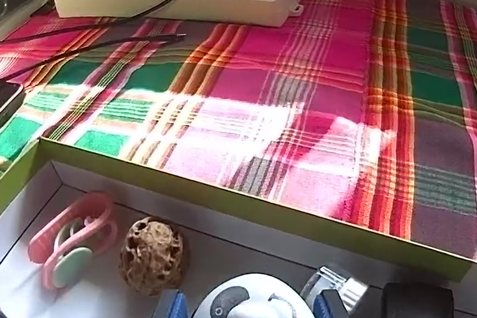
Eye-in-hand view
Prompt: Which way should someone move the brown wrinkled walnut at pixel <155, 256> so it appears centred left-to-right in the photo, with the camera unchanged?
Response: right

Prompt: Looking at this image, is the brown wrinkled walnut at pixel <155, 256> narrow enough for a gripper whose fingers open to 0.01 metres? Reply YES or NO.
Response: NO

